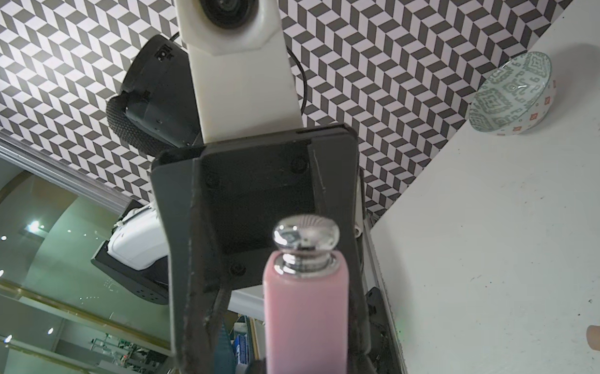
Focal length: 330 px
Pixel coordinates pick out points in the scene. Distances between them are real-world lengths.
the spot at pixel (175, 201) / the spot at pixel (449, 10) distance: 23.1 inches.
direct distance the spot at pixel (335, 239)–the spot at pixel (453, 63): 24.1 inches.
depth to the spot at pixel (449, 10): 21.4 inches.
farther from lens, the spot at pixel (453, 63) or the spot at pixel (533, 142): The spot at pixel (453, 63).
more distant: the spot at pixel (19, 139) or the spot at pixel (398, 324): The spot at pixel (19, 139).
